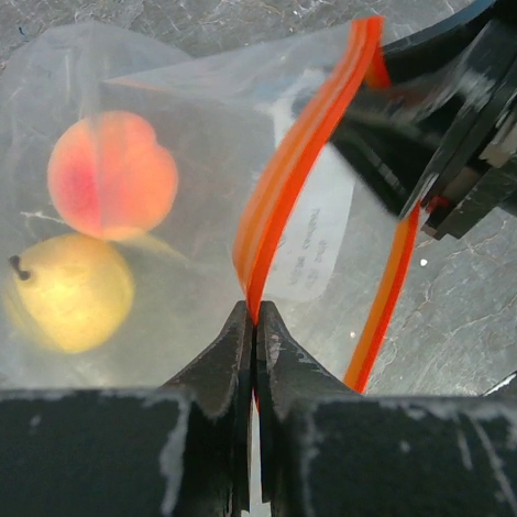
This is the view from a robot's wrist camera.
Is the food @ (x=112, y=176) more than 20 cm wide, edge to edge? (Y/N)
N

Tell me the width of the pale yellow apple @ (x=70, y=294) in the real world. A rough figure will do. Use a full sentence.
Width-wise, the pale yellow apple @ (x=70, y=294) comes in at 9 cm.

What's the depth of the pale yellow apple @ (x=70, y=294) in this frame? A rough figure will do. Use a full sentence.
The pale yellow apple @ (x=70, y=294) has a depth from the camera of 31 cm.

